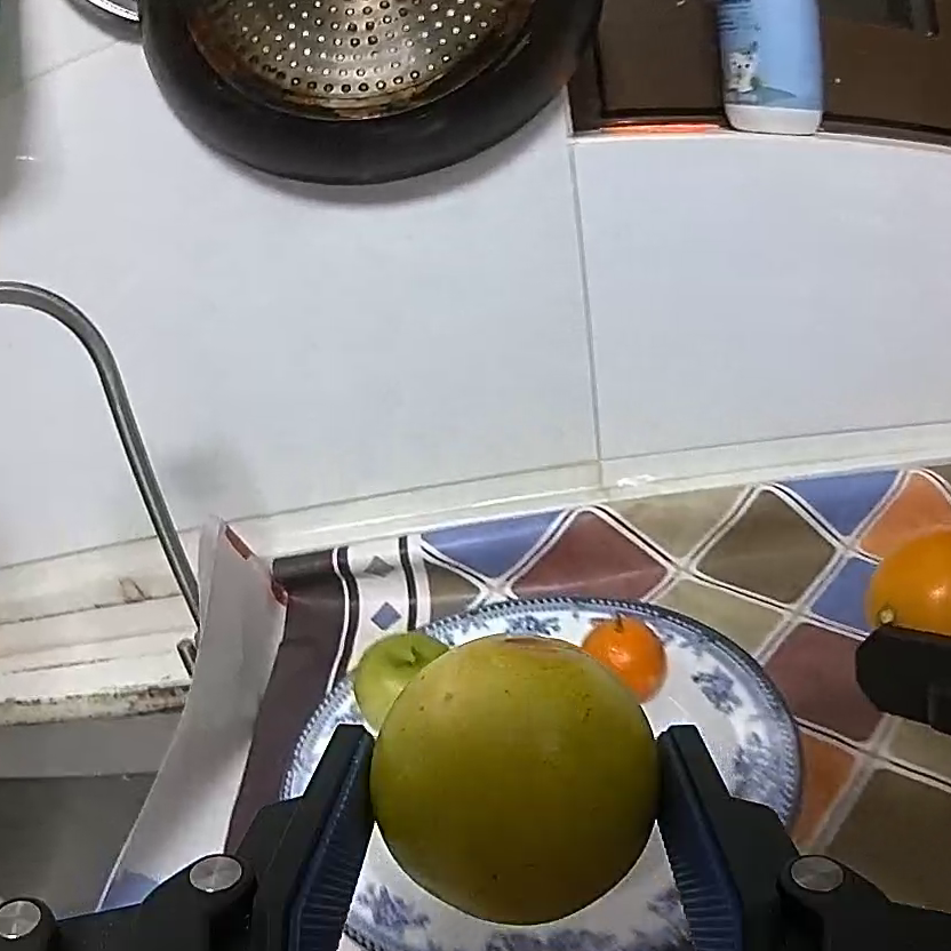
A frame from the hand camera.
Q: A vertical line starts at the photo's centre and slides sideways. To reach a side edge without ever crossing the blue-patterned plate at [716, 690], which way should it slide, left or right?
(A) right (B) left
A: B
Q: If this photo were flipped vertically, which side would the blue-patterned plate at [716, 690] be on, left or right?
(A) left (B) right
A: B
